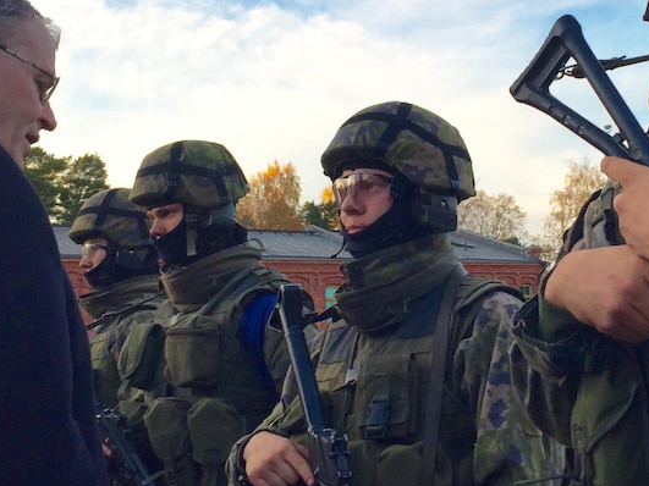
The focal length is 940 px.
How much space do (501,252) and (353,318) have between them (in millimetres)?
43785

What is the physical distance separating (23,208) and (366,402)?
6.42 feet

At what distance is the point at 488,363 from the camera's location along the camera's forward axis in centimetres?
335

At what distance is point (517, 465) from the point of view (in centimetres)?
308

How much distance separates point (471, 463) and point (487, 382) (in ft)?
1.04

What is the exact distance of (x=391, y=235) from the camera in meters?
3.96

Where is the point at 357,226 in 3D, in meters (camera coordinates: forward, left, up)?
(4.01, -0.14, 0.07)

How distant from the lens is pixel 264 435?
12.0 ft

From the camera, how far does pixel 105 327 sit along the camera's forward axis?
679 centimetres

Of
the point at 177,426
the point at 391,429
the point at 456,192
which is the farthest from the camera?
the point at 177,426

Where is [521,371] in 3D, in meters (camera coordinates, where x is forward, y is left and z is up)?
(2.32, -0.49, -0.32)

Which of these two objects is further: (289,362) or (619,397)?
(289,362)

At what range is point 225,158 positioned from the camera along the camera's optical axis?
5835mm

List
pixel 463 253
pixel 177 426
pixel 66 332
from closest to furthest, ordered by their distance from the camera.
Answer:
1. pixel 66 332
2. pixel 177 426
3. pixel 463 253

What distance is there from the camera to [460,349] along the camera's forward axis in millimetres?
3444

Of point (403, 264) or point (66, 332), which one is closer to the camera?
point (66, 332)

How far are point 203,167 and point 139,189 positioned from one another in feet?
1.26

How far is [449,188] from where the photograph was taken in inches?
159

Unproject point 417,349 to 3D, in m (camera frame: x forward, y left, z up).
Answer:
(3.54, -0.35, -0.40)

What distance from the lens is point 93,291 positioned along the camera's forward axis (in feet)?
23.7

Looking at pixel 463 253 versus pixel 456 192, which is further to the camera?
pixel 463 253

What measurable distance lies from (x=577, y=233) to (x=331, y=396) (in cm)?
167

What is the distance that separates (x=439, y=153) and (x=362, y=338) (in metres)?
0.88
